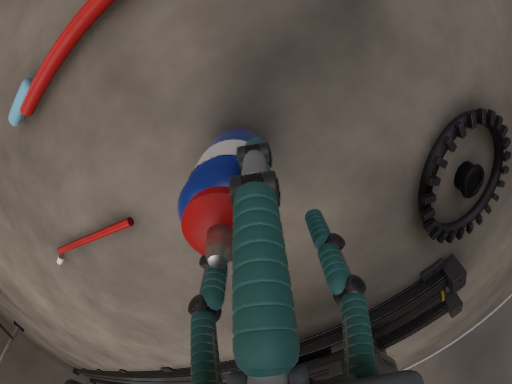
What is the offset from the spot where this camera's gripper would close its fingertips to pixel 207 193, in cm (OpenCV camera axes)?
(-3.4, -1.2, -5.3)

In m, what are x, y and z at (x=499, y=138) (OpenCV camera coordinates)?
(0.394, -0.087, 0.201)

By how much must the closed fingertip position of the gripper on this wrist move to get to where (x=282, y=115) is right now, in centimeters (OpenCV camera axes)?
(2.1, -9.3, 5.2)

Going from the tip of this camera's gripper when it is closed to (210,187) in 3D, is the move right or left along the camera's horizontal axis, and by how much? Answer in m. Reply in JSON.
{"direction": "left", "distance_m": 0.034}

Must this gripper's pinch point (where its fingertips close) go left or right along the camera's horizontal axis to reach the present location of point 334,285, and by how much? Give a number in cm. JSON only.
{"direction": "right", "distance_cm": 4.0}

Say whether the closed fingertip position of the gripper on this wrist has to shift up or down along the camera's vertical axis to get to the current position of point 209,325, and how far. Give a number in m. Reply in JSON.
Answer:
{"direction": "down", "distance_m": 0.065}

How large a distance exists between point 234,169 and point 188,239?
0.05 m

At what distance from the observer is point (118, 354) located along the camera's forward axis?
0.63 meters

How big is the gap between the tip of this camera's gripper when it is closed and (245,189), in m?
0.10

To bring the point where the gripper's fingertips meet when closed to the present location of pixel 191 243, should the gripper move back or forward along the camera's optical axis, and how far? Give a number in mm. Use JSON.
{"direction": "back", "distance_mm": 39}

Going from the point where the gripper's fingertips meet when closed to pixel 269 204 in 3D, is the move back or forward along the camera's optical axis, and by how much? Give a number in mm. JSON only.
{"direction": "back", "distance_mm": 104}

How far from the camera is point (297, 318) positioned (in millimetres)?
412

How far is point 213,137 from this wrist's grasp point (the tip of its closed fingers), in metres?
0.11

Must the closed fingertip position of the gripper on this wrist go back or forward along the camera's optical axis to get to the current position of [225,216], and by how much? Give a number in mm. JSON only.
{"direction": "back", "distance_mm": 53}

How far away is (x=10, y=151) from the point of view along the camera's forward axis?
23.0cm

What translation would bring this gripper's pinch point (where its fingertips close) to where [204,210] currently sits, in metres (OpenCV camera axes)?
(-0.036, -0.002, -0.053)

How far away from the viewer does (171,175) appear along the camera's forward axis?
0.853 feet

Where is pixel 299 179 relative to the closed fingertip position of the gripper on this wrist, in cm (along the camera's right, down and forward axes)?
(4.4, -2.7, 8.7)

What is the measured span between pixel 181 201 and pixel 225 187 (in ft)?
0.11

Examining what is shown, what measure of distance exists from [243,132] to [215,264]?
14.3 cm
